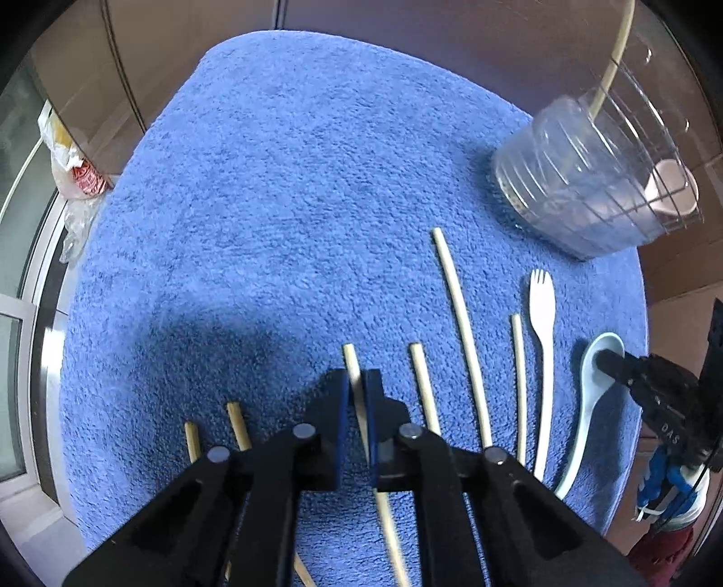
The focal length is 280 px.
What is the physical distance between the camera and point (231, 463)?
62 mm

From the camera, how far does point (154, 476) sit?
89 mm

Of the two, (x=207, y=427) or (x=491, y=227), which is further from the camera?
(x=491, y=227)

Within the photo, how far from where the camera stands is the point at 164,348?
4.12 inches

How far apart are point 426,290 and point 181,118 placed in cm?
19.2

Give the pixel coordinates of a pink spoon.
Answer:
(669,185)

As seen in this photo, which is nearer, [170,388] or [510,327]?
[170,388]

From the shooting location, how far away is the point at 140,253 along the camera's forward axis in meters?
0.108

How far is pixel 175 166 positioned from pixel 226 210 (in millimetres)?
50

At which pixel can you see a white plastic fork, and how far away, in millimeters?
[545,361], 146 millimeters

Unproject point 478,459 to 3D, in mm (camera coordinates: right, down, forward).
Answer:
(36, 46, 67)

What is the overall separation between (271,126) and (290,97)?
0.110 feet

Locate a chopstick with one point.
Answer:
(617, 56)

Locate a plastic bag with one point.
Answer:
(71, 162)

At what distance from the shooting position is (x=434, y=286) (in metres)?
0.143

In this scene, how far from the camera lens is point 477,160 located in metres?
0.174

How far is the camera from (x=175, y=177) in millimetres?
119

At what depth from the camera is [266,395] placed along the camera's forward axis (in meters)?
0.113

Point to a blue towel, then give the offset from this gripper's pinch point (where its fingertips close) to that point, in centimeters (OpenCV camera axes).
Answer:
[294,203], offset (-3.2, -8.6, 0.2)

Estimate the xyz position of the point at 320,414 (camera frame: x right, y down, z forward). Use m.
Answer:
(-0.013, 0.038, 0.089)

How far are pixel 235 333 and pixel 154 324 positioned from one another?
0.043 m

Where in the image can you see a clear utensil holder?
(588, 181)

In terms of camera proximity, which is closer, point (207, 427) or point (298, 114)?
point (207, 427)
